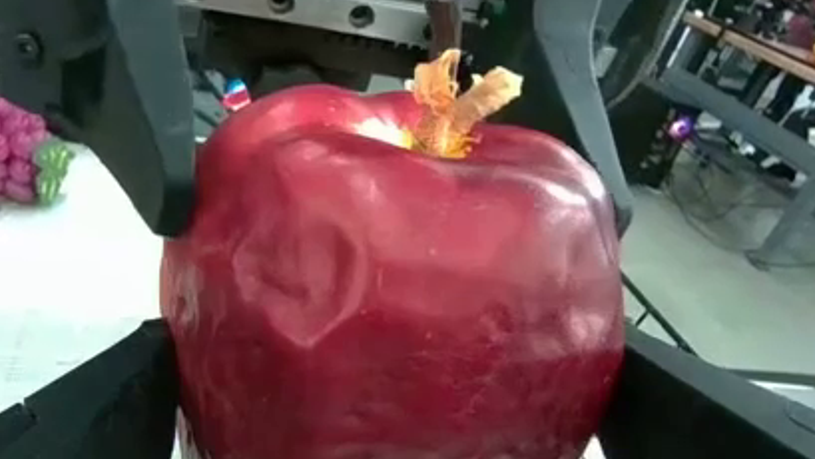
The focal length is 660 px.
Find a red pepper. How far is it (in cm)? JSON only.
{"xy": [393, 282], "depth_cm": 7.2}
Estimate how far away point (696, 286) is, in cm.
261.2
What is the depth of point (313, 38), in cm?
16.6
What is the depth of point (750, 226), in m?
3.299
